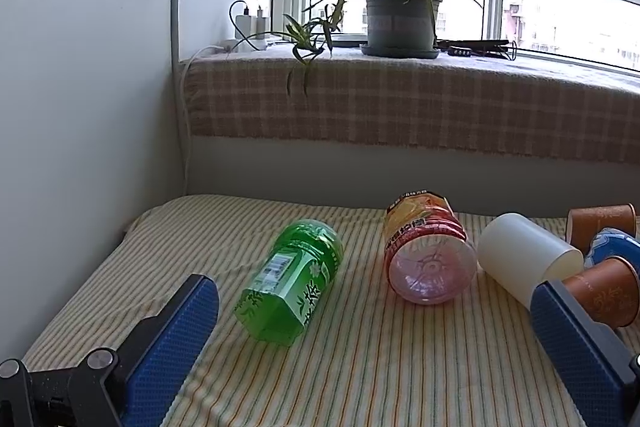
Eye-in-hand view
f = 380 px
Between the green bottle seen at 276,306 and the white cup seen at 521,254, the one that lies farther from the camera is the white cup.
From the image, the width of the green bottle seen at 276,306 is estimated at 5 centimetres.
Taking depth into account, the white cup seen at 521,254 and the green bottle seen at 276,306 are 22 centimetres apart.
